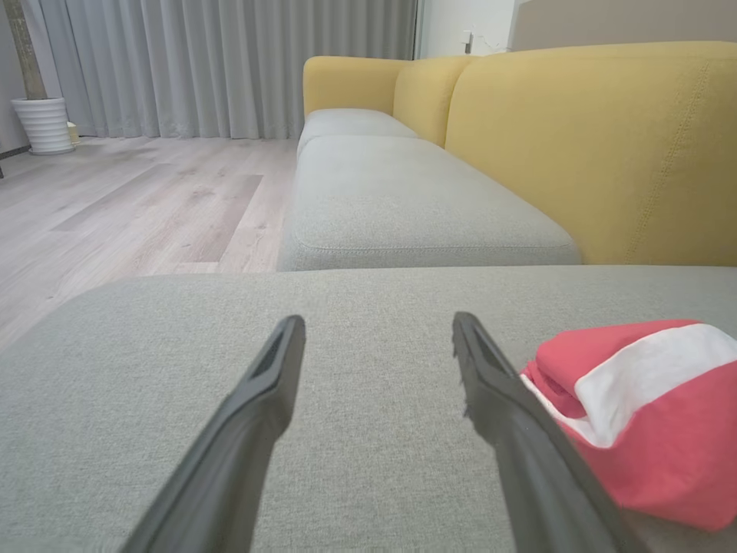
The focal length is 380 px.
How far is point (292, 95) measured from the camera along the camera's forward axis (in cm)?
347.6

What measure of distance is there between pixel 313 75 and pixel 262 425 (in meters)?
2.941

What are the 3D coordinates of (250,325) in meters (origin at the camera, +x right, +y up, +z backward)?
(-0.110, -0.046, -0.351)

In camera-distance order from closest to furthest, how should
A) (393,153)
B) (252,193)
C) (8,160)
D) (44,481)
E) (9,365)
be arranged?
(44,481) < (9,365) < (393,153) < (252,193) < (8,160)

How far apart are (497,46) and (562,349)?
78.23 inches

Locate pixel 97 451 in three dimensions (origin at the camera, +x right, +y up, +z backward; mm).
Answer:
(-173, -112, -232)

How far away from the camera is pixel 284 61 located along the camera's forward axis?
3342 mm

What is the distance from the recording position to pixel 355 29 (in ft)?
10.808

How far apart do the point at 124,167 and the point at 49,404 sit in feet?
8.826

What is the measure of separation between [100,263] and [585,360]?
4.799 ft

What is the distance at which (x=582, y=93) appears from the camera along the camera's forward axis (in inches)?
30.17

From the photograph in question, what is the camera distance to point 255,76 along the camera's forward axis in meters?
3.372

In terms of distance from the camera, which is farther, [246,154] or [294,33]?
[294,33]

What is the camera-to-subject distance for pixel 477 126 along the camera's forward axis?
1272 mm

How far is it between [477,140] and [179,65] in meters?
3.124

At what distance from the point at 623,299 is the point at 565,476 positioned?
43.2 centimetres

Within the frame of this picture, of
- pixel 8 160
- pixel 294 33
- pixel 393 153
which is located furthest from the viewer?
pixel 294 33

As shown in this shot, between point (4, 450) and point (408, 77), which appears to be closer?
point (4, 450)

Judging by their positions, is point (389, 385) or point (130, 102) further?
point (130, 102)

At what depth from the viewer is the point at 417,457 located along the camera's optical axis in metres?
0.230

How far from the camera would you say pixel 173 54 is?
3221 millimetres

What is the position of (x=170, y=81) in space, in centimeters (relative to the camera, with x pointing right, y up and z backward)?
(-171.3, 169.1, -329.7)

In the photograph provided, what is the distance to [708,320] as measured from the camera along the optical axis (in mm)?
370
